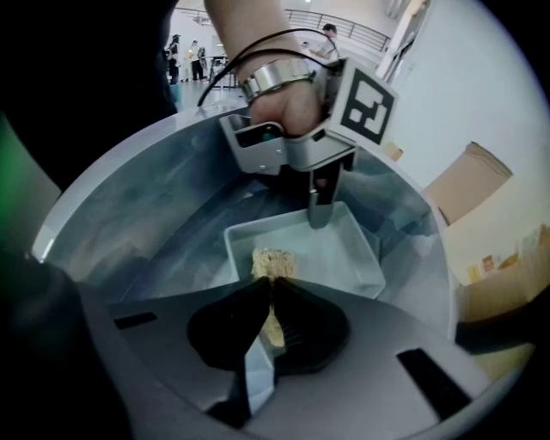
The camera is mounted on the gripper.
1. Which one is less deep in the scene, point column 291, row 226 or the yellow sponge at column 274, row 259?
the yellow sponge at column 274, row 259
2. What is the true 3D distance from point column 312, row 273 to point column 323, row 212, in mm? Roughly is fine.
90 mm
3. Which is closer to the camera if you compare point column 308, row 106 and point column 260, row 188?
point column 308, row 106
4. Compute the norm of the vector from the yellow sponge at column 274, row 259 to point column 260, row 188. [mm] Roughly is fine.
142 mm
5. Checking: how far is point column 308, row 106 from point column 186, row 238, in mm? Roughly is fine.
203 mm
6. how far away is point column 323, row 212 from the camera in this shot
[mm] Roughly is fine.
161 mm
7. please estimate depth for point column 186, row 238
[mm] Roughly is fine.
155 mm
